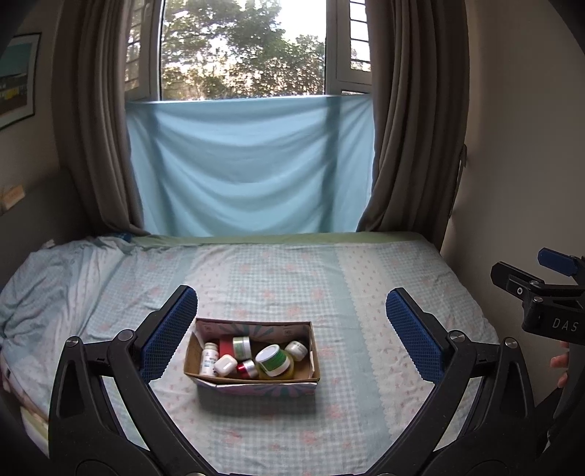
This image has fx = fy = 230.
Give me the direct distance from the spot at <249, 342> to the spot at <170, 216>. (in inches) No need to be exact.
36 inches
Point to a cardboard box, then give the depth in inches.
<252, 383>, 16 inches
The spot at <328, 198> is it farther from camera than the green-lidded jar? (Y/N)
Y
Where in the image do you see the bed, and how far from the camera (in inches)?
<329, 286>, 30 inches
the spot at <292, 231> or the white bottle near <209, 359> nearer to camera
the white bottle near <209, 359>
